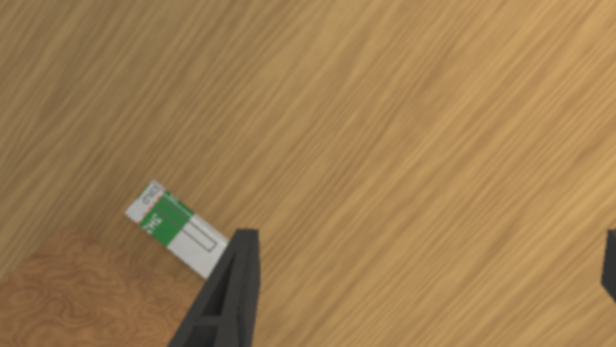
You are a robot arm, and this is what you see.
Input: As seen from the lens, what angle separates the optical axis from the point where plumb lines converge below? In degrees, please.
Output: 18 deg
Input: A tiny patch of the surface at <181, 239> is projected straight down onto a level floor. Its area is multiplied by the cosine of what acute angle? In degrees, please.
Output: 0 deg
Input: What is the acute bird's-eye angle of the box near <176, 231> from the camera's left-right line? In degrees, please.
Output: 40 deg
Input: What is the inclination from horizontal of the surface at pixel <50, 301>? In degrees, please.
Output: 90 deg
